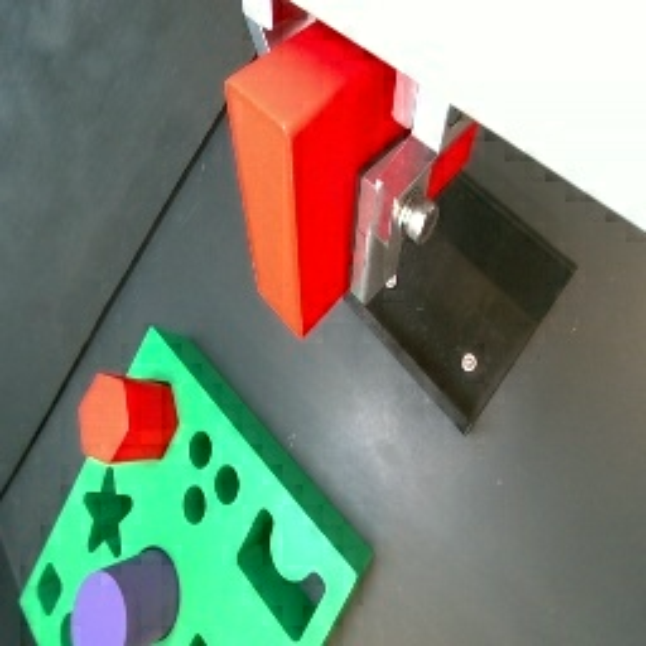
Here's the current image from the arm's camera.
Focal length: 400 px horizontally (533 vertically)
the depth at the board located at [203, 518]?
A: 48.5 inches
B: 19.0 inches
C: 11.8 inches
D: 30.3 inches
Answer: C: 11.8 inches
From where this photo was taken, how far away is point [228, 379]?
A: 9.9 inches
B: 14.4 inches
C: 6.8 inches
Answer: B: 14.4 inches
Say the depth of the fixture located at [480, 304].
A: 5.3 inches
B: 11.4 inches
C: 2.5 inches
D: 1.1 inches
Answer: B: 11.4 inches
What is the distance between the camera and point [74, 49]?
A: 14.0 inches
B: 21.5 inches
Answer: A: 14.0 inches
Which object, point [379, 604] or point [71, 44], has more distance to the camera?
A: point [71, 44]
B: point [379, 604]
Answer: A: point [71, 44]
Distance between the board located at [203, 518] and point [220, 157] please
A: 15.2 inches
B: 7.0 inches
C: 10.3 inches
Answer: C: 10.3 inches
